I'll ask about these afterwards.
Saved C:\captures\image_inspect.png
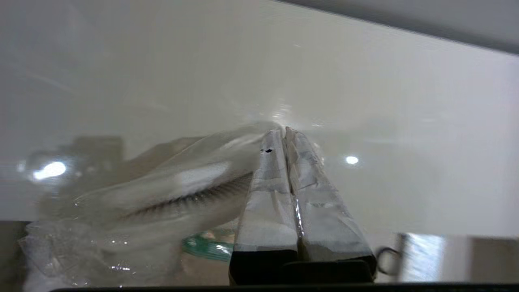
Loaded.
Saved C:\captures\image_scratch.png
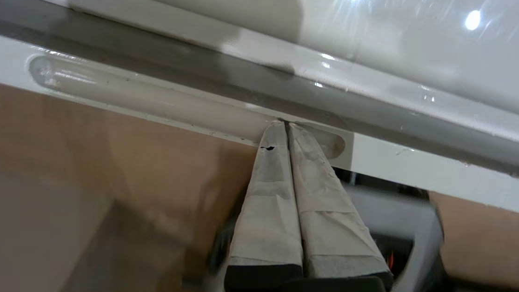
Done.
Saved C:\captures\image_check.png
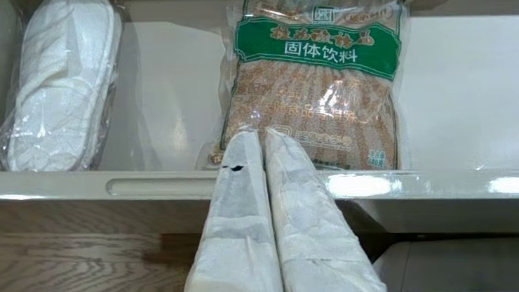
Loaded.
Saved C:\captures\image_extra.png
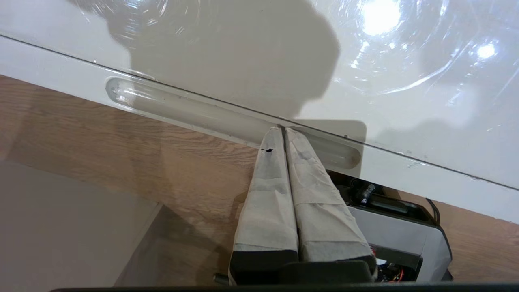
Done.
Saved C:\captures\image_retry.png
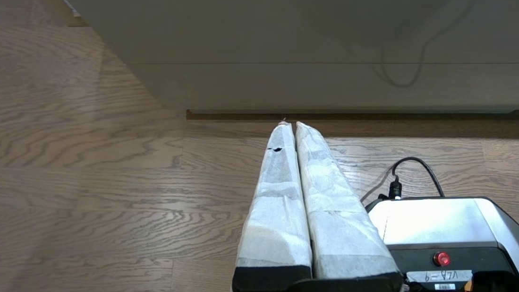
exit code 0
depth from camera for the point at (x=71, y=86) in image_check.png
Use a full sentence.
The camera is separated from the point at (x=71, y=86) in image_check.png by 18.8 inches.
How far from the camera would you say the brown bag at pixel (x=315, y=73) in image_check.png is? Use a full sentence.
From the look of it, the brown bag at pixel (x=315, y=73) in image_check.png is 20.6 inches from the camera.
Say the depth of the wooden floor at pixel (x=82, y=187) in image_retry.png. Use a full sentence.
The wooden floor at pixel (x=82, y=187) in image_retry.png lies at roughly 36.9 inches from the camera.
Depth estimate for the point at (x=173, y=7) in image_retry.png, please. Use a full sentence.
Relative to the camera, the point at (x=173, y=7) in image_retry.png sits at a depth of 18.6 inches.
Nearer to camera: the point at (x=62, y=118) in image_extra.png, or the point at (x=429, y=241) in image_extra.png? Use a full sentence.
Of the point at (x=62, y=118) in image_extra.png and the point at (x=429, y=241) in image_extra.png, nearest the camera position is the point at (x=429, y=241) in image_extra.png.
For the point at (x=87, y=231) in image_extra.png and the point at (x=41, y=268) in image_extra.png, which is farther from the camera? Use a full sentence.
Between the point at (x=87, y=231) in image_extra.png and the point at (x=41, y=268) in image_extra.png, the greater distance from the camera belongs to the point at (x=87, y=231) in image_extra.png.
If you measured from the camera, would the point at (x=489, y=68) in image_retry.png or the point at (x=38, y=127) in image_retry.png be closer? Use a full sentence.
Of the point at (x=38, y=127) in image_retry.png and the point at (x=489, y=68) in image_retry.png, the one nearer the lens is the point at (x=489, y=68) in image_retry.png.
